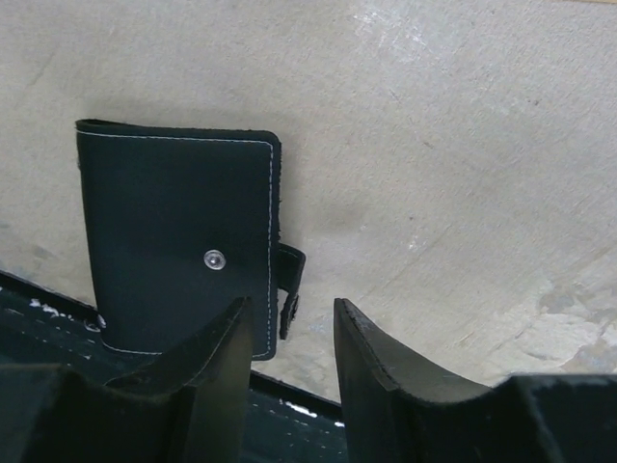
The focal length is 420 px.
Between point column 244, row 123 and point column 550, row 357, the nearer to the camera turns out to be point column 244, row 123.
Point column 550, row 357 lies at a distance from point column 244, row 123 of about 0.186 m.
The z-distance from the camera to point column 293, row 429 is 0.227 m.
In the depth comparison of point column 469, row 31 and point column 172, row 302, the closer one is point column 469, row 31.
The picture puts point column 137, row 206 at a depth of 0.159 m.
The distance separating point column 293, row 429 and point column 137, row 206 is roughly 0.148 m.
